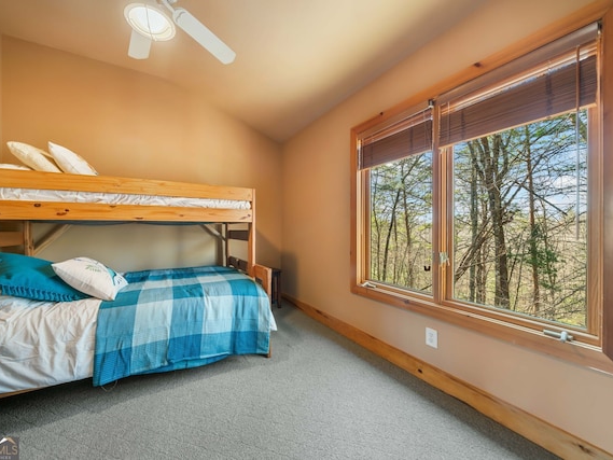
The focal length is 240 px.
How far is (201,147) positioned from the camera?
294cm

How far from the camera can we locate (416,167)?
72.5 inches

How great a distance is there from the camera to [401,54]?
175cm

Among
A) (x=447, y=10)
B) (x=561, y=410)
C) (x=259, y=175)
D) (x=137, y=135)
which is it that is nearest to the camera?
(x=561, y=410)

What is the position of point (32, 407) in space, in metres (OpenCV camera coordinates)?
(-1.56, 1.01, 1.27)

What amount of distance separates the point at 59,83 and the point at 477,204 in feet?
12.4

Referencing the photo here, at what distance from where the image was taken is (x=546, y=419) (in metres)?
1.16

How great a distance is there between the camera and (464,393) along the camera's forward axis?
1440 mm

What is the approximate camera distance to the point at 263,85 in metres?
2.35

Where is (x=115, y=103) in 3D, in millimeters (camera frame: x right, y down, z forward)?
(-2071, -1361, 2471)

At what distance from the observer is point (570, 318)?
1.17m

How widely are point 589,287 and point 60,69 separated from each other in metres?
4.25

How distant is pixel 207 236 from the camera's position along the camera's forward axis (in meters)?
3.02

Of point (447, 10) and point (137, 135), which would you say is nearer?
point (447, 10)

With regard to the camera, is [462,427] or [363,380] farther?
[363,380]

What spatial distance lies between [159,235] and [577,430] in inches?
136

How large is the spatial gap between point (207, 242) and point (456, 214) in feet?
8.78

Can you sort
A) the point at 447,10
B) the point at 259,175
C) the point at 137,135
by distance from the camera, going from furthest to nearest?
1. the point at 259,175
2. the point at 137,135
3. the point at 447,10

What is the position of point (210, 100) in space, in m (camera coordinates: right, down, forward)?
(-1.20, -1.60, 2.89)

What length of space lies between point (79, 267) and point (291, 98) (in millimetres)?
2295

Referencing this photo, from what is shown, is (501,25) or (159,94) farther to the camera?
(159,94)

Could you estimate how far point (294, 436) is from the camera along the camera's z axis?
118cm

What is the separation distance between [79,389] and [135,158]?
2.18m
